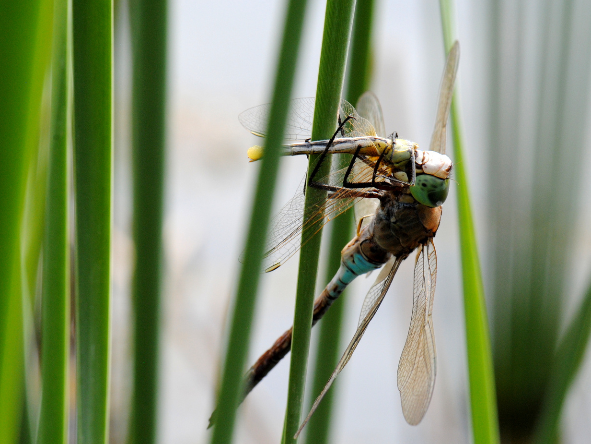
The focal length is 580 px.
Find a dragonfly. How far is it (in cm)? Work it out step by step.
Pixel: (382, 227)
Opposite edges: (363, 94), (410, 422)
Size in pixels = √((410 - 363)² + (422 - 94)²) = 331 px
Real size ≈ 6.5 cm
Distance = focal length × real size / size in pixels = 580 × 6.5 / 331 = 11.4 cm
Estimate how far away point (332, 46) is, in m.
0.07
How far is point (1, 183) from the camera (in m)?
0.06
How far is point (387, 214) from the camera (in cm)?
11.8
